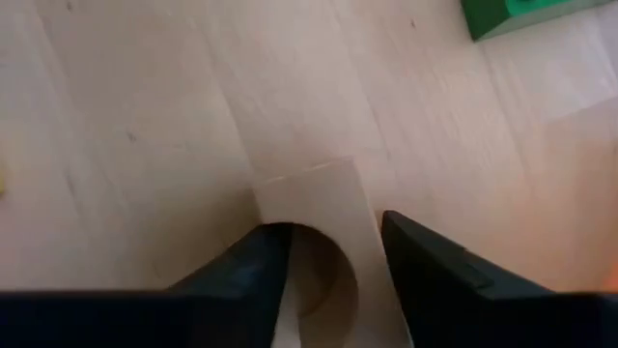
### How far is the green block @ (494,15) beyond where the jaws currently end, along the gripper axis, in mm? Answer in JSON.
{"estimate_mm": 20}

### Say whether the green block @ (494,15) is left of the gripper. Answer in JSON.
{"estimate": false}

